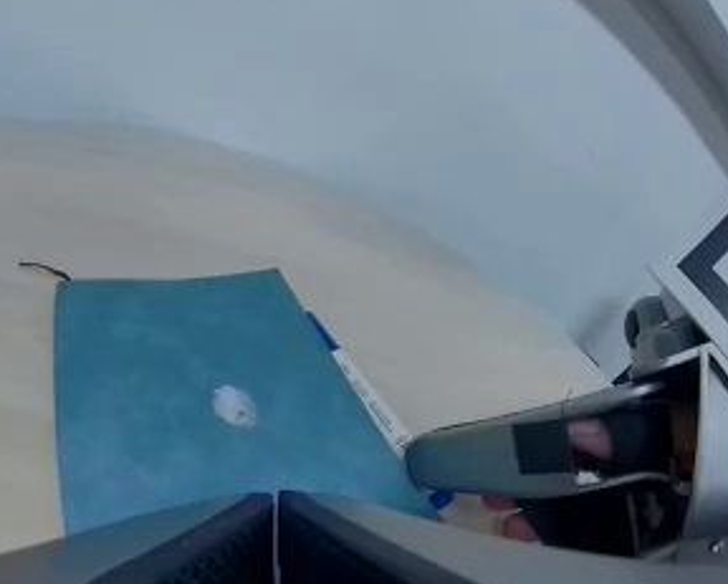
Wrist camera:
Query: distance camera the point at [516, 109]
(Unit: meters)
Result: 0.815 m
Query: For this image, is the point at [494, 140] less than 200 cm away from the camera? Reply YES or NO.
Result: YES
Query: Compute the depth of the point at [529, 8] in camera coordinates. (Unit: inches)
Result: 27.6 in
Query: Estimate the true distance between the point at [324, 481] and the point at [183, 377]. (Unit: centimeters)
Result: 8.4 cm
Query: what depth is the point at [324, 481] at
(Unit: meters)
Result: 0.158 m
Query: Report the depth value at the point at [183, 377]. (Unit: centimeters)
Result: 16.8 cm
